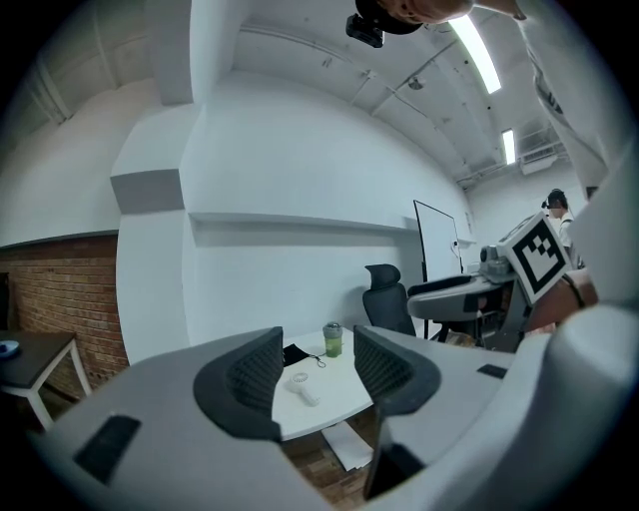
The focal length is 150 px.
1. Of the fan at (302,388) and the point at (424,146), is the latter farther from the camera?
yep
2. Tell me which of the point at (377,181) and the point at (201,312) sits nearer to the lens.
The point at (201,312), I think.
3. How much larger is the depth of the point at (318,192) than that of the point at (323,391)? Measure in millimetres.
That's about 560 mm.
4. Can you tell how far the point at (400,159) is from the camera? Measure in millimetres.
I'd say 1575 mm.
